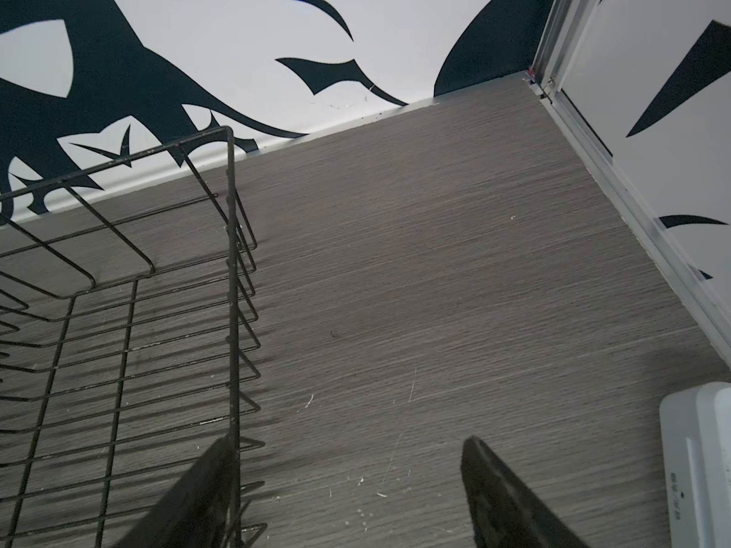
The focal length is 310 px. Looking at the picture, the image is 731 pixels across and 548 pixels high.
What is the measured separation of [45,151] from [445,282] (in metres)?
0.535

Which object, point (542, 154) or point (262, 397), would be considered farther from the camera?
point (542, 154)

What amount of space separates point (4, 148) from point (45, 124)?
0.233ft

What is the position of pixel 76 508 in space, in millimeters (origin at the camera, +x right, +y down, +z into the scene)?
(-252, 192, 251)

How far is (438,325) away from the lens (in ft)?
0.950

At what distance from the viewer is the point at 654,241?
34.8 cm

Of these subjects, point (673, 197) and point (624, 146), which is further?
point (624, 146)

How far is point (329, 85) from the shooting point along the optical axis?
15.98 inches

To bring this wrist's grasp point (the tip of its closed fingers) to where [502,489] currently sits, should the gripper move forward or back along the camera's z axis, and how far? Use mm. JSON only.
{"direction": "back", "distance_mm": 22}

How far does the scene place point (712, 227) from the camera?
1.011 feet

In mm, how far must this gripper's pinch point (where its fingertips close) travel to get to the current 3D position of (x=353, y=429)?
180

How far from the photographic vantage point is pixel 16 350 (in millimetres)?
325

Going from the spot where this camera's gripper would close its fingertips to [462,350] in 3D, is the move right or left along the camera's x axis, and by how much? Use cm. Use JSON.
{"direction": "right", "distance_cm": 9.1}

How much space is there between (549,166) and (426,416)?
0.288 metres

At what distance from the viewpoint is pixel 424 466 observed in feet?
0.796

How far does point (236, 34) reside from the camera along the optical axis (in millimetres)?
337

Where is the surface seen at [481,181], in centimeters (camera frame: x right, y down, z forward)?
(13.1, -9.8, 35.6)

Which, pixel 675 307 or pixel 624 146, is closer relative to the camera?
pixel 675 307

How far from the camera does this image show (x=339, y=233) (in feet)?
1.141

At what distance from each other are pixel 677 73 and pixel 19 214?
0.848 meters

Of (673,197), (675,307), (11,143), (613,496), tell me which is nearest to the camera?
(613,496)

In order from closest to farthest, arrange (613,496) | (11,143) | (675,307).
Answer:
(613,496) < (675,307) < (11,143)

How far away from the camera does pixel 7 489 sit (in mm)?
263

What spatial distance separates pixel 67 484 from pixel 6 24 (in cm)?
41.8

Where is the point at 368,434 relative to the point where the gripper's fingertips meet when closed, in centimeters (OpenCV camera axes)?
(0.8, 7.5, 16.3)

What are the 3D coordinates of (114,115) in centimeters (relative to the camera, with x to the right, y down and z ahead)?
(-31.6, -18.7, 37.1)

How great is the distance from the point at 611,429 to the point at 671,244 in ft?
0.728
